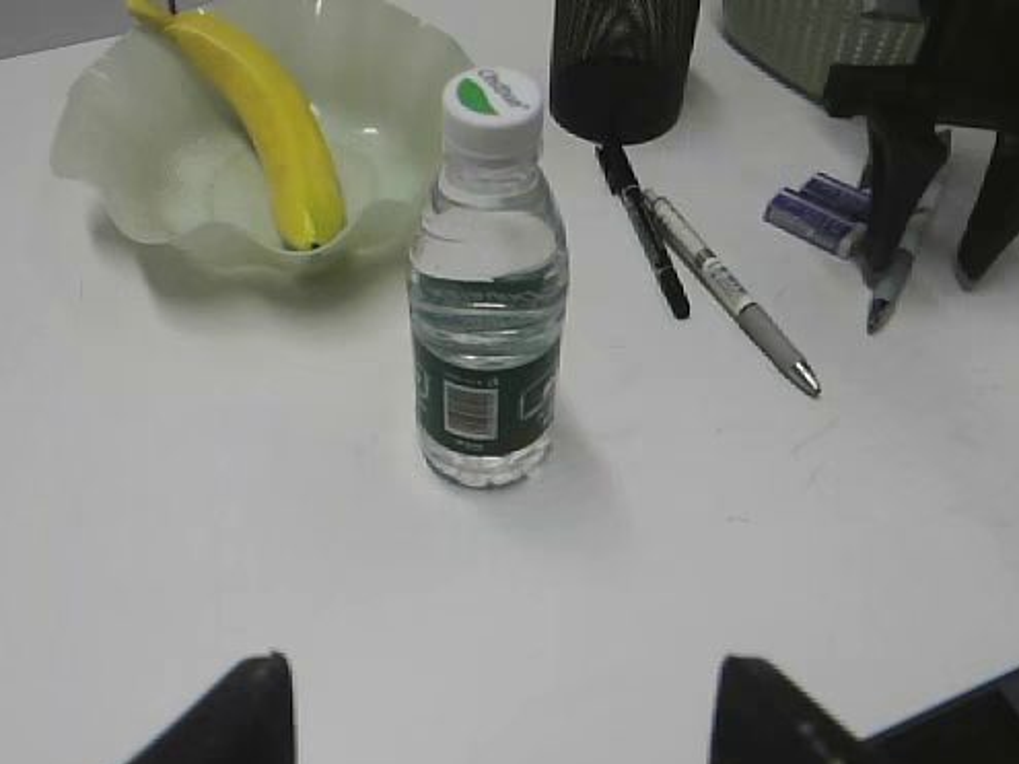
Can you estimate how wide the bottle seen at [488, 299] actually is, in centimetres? 5.6
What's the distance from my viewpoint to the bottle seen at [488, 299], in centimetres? 34.4
